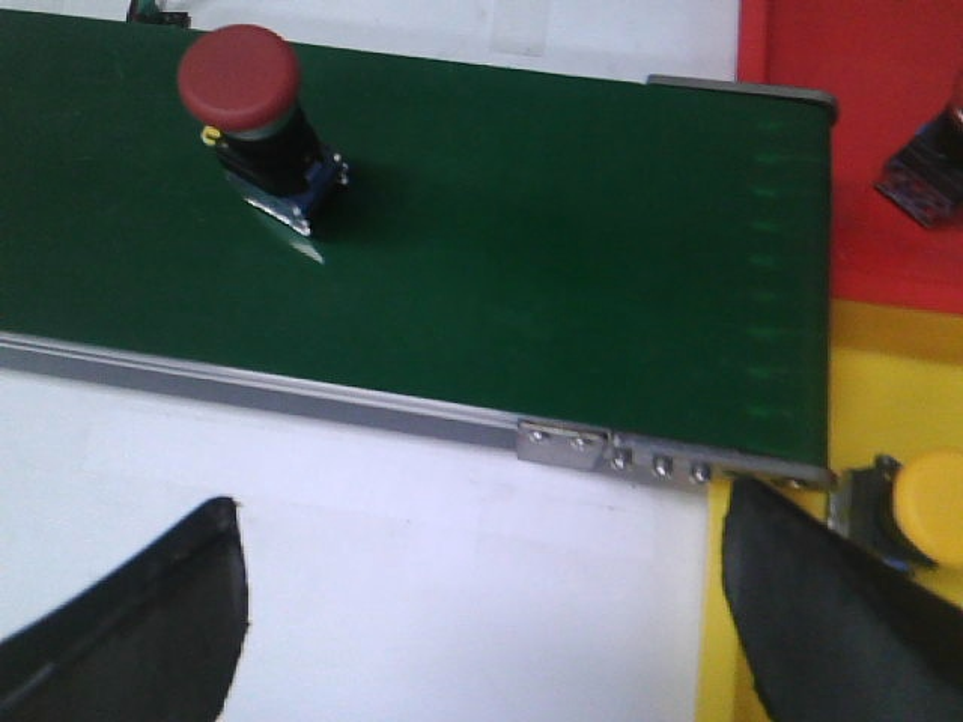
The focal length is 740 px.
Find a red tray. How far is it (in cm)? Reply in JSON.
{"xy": [888, 56], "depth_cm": 39.7}
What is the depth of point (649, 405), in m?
0.271
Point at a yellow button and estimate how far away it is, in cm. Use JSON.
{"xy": [927, 489], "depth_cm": 24.9}
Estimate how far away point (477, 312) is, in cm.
28.6
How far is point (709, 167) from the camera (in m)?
0.302
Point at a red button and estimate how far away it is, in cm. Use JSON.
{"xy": [238, 75], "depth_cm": 22.8}
